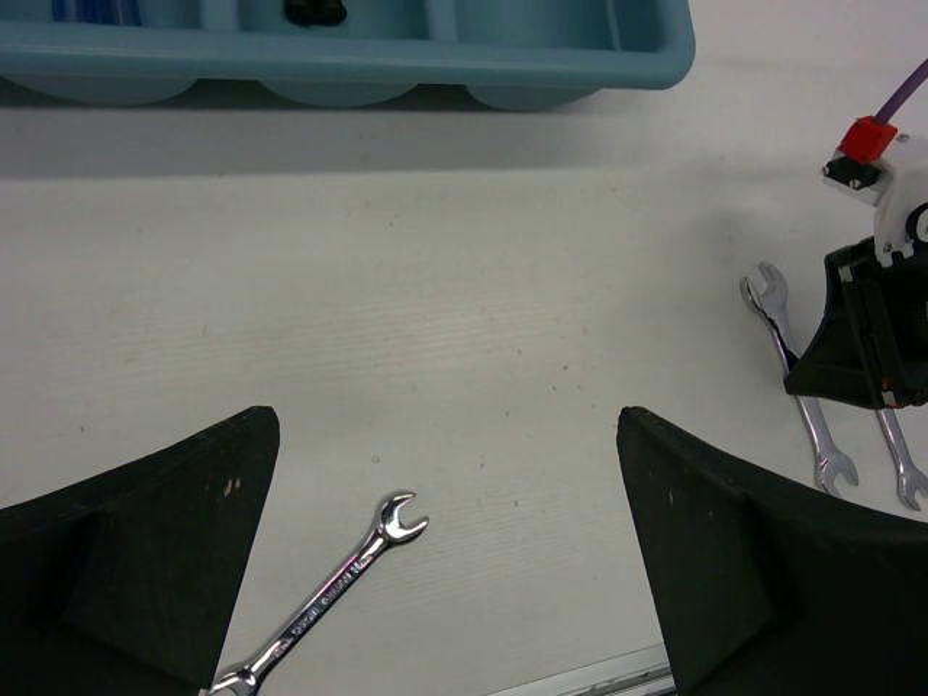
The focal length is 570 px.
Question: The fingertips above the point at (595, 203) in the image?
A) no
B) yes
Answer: A)

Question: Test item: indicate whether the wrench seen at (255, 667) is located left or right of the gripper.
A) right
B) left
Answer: B)

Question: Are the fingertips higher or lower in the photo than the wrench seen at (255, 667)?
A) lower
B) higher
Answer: B)

